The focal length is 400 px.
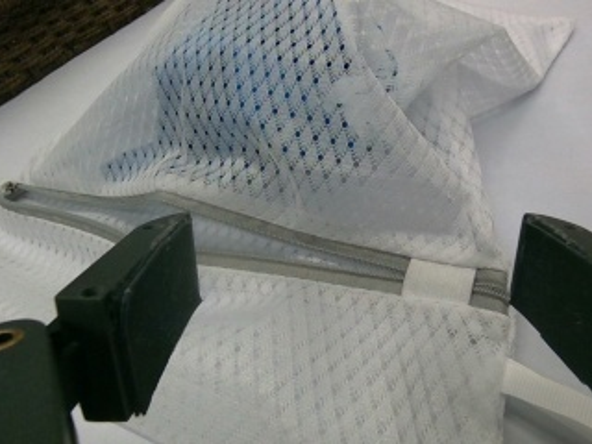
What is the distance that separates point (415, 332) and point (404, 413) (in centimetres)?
2.8

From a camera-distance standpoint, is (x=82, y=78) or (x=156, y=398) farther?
(x=82, y=78)

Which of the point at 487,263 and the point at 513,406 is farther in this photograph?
the point at 487,263

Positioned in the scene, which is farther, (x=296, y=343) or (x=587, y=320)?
(x=296, y=343)

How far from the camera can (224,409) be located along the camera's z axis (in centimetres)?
13.6

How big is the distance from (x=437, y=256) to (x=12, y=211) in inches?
8.92

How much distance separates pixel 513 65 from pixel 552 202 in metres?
0.087

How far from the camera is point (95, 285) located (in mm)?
71

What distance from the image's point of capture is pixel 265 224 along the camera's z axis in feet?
0.583

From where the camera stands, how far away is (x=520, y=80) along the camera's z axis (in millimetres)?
213

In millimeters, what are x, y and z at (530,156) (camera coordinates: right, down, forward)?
(114, -32, 186)

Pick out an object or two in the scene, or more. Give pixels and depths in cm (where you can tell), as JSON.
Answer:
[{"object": "zipper", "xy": [311, 245], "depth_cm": 16.9}, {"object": "mesh bag", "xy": [311, 119]}]

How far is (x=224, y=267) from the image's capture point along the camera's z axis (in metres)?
0.175

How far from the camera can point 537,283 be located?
86mm

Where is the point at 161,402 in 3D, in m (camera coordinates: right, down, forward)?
(-0.046, 0.063, 0.144)

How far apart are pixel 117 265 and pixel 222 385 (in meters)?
0.081

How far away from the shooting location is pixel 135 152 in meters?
0.206

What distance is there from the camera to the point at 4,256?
217mm
